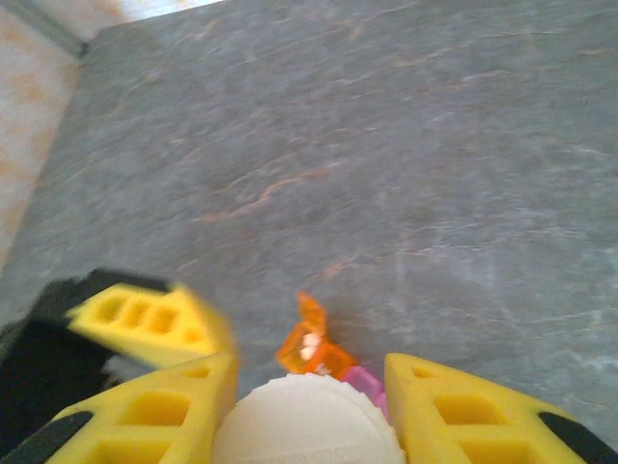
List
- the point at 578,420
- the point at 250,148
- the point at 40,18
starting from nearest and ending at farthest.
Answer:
the point at 578,420 < the point at 250,148 < the point at 40,18

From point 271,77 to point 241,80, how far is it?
44 mm

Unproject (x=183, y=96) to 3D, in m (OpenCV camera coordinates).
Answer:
(-0.172, -0.177, 0.502)

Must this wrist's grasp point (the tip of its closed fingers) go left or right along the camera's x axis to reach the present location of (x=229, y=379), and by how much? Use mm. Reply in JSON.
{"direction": "left", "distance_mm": 18}

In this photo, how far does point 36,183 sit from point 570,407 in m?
0.735

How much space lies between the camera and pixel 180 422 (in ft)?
0.232

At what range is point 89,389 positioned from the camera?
16.3 cm

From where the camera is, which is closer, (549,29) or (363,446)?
(363,446)

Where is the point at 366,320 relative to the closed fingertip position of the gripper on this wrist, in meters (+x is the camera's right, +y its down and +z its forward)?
(0.044, 0.041, 0.221)

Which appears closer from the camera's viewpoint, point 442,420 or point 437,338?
point 442,420

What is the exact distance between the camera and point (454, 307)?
0.288 m

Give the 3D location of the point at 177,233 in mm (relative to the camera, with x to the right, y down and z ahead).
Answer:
(-157, 5, 436)

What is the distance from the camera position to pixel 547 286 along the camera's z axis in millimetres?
266

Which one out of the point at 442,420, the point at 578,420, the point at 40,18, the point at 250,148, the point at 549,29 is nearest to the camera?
the point at 442,420

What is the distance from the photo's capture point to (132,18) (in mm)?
611

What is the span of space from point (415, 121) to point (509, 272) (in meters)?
0.156

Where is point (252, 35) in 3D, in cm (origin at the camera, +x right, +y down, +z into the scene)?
(-7.7, -24.6, 47.7)

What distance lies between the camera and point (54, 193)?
571 mm

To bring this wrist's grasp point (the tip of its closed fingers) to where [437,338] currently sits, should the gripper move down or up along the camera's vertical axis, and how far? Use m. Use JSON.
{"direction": "down", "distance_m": 0.049}

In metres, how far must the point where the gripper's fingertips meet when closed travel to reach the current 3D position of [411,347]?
0.222

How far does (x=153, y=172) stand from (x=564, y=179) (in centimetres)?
44.6

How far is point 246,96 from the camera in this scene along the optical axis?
0.450 meters

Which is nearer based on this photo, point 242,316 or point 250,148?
point 242,316

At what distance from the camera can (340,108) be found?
1.268ft

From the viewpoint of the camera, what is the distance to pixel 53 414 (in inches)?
5.83

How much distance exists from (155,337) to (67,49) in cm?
77.3

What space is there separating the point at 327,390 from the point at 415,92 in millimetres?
333
